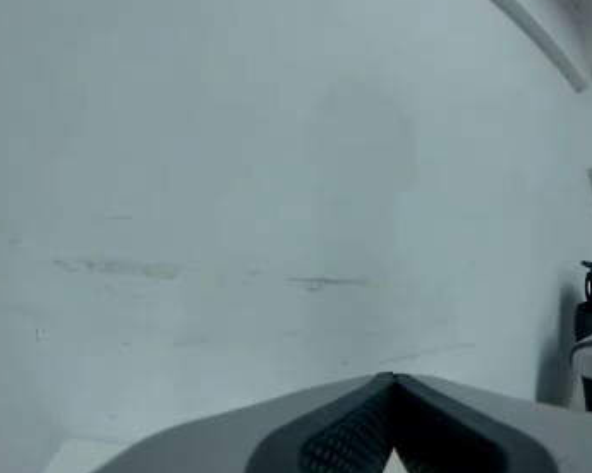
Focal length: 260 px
In camera coordinates, point (354, 261) has a depth of 45.8 centimeters.
In camera coordinates, point (155, 197) has a depth of 40.5 centimeters.
In camera coordinates, point (570, 173) has a depth of 66.0 centimeters.
In camera coordinates, point (253, 395) has a depth of 41.1 centimeters.
In camera coordinates, point (266, 393) has a depth of 41.4 centimeters.
In camera coordinates, point (524, 268) has a depth of 55.7 centimeters.
